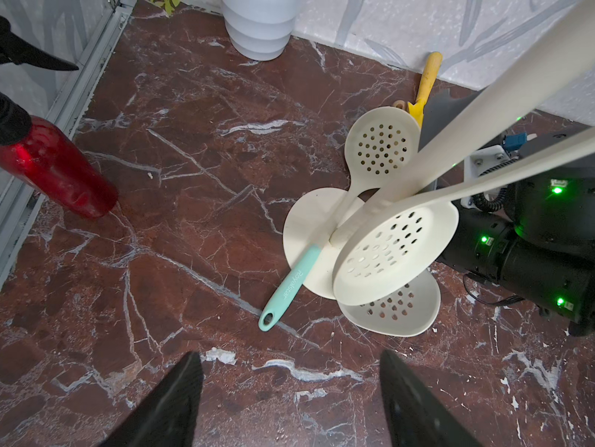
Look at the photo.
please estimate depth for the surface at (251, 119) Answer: 359 mm
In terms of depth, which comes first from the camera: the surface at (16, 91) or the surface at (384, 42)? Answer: The surface at (16, 91)
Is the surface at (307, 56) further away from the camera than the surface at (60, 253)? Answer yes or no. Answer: Yes
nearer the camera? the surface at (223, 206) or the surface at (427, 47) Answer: The surface at (223, 206)
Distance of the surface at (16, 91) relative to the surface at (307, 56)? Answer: 398 mm
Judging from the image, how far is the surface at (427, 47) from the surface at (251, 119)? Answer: 356 mm
